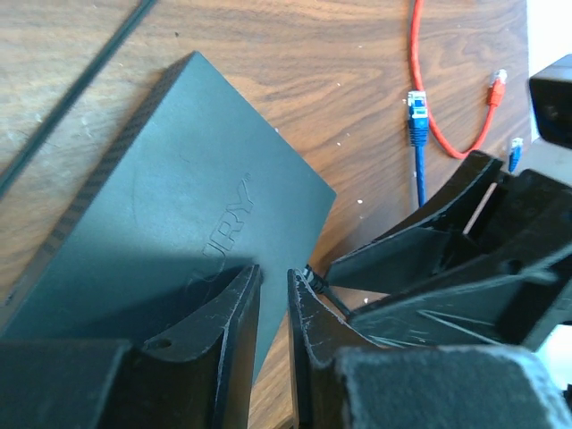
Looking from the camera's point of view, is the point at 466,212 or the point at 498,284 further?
the point at 466,212

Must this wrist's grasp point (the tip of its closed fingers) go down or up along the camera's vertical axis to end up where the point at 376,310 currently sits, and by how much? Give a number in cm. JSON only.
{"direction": "down", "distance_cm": 2.0}

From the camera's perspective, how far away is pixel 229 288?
119 mm

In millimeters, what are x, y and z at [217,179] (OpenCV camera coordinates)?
(-29, -15, 137)

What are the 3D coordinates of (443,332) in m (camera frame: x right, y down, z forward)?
(0.076, 0.057, 0.172)

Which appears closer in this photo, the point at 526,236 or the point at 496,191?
the point at 526,236

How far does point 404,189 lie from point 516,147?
0.294 metres

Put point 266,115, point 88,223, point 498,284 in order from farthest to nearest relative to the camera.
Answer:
point 266,115, point 498,284, point 88,223

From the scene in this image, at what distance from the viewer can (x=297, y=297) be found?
112 mm

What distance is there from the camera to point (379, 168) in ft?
0.844

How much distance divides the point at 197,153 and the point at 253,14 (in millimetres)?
91

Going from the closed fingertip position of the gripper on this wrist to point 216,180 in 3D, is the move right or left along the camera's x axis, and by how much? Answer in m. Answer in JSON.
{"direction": "left", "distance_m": 0.021}

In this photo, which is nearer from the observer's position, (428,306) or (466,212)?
(428,306)

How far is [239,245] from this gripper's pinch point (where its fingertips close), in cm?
1.9

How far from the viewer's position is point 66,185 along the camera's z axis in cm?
12.4

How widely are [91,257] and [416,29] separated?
0.914ft

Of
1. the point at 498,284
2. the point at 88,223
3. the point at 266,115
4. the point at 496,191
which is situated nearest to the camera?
the point at 88,223

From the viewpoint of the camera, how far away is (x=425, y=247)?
0.211 m

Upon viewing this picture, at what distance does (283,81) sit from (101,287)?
13.7 cm

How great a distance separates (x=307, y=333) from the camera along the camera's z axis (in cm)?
8.3

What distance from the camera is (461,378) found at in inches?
1.26

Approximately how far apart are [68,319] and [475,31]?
43.2 cm

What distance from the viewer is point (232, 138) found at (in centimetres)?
14.1

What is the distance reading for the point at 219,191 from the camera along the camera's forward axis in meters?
0.138

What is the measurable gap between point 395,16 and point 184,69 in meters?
0.203

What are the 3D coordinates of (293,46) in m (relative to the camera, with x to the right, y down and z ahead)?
(0.001, -0.095, 0.193)

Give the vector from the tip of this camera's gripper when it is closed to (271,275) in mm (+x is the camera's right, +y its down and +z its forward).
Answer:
(-1, 2, 11)
